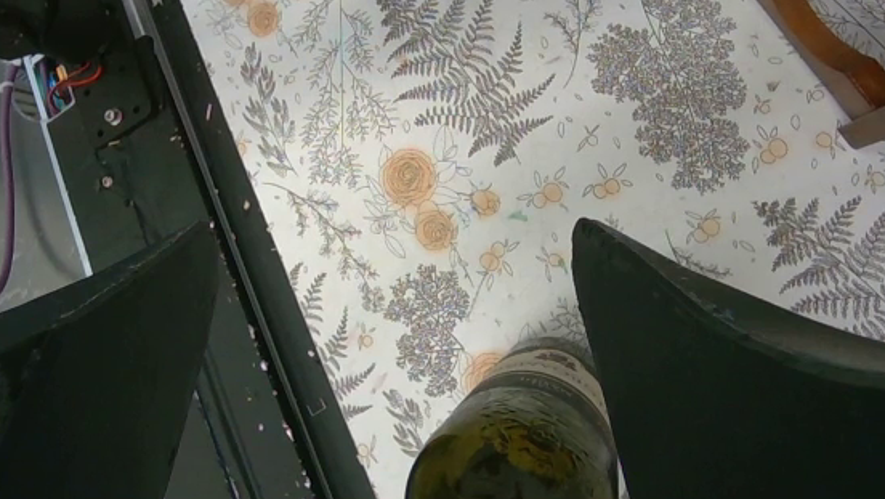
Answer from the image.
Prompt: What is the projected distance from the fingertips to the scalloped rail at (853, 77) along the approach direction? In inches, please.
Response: Close to 6.2 inches.

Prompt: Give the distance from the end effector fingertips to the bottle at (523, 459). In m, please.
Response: That's about 0.102 meters.

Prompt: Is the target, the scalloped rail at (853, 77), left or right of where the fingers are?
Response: Right for the scalloped rail at (853, 77).

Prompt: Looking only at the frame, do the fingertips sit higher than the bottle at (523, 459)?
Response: Yes.

